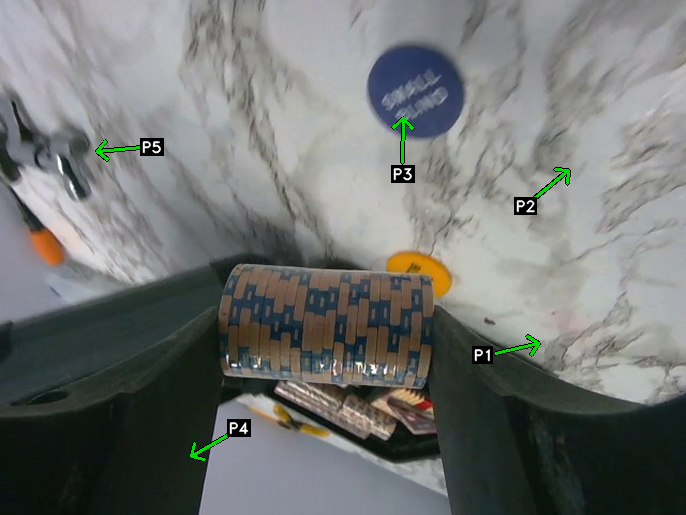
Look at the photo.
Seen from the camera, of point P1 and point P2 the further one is point P1.
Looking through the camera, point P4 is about 100 millimeters away.
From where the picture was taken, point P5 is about 365 millimeters away.
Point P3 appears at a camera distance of 214 millimeters.
